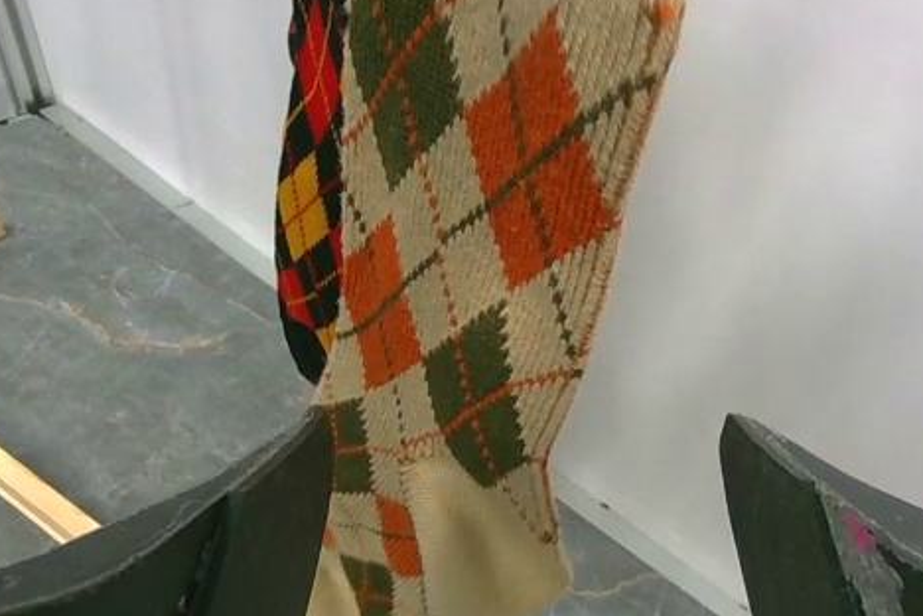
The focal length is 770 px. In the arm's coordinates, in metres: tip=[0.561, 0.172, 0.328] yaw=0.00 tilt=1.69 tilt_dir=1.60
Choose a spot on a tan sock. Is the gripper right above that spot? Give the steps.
Tan sock: pixel (474, 237)
Going straight down, the gripper lands: below the image
Gap right in the image ≈ -0.016 m
Gap up in the image ≈ 0.024 m
Image right, in the arm's axes = (cos(yaw), sin(yaw)) = (cos(0.00), sin(0.00)) = (1.000, 0.000)
Image up, in the arm's axes = (-sin(yaw), cos(yaw)) = (0.000, 1.000)
Move = gap right × image right + gap up × image up = -0.016 × (1.000, 0.000) + 0.024 × (0.000, 1.000) = (-0.016, 0.024) m
Goal = tip + move = (0.561, 0.172) + (-0.016, 0.024) = (0.545, 0.196) m
Length of the move = √((-0.016)² + 0.024²) = 0.029 m
Lined up (within 0.02 m)? 0.029 ≥ 0.02, so no
